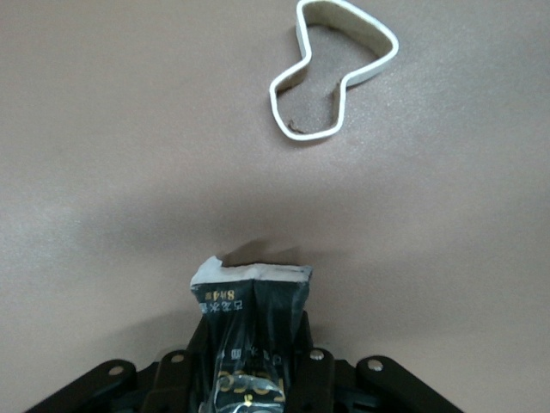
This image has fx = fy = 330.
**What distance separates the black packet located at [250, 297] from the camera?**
The depth is 12.5 cm.

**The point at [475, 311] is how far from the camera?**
Somewhere near 15.2 cm.

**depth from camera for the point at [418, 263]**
Roughly 15.1 cm from the viewpoint.

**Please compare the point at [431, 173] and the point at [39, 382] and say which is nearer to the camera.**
The point at [431, 173] is closer to the camera.

